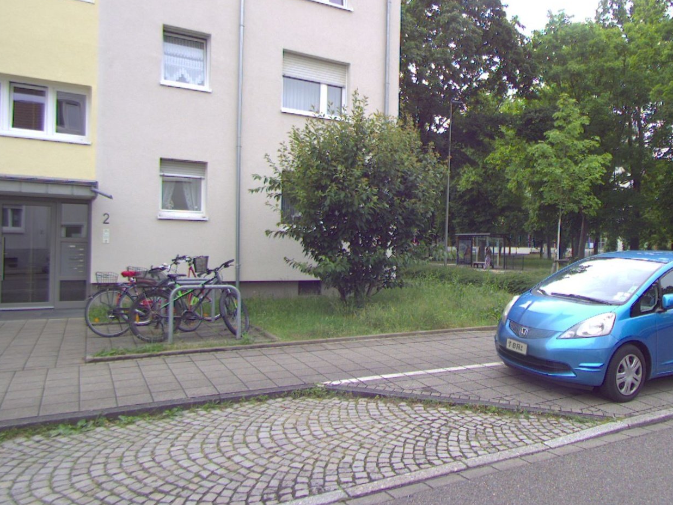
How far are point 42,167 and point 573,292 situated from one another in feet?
33.0

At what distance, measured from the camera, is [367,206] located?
32.1ft

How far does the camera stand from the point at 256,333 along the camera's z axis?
8.36m

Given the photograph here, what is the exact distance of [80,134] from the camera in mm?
11605

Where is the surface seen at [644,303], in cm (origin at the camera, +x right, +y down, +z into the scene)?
(338, 54, 553)

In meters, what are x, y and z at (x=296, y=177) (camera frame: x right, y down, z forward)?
(-0.76, -1.42, 10.76)

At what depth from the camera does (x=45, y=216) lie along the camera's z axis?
1137cm

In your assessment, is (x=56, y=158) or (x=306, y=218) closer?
(x=306, y=218)

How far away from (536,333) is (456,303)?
449 cm

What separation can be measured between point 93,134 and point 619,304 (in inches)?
405

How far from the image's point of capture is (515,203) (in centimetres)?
4479

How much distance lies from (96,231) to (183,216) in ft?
5.56

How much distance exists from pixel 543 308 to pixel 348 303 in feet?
15.8

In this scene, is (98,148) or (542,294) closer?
(542,294)

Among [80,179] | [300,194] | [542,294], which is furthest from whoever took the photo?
[80,179]

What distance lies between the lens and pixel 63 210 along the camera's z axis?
42.9ft

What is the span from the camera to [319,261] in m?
8.94

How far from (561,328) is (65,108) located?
1259 cm

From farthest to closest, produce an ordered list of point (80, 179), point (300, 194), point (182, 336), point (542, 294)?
point (80, 179)
point (300, 194)
point (182, 336)
point (542, 294)

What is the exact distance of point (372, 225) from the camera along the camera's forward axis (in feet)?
34.2

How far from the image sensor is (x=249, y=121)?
41.6 ft

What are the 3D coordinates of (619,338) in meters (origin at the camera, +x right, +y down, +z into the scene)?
(2.90, 0.85, 5.21)

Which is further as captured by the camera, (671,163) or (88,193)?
(671,163)
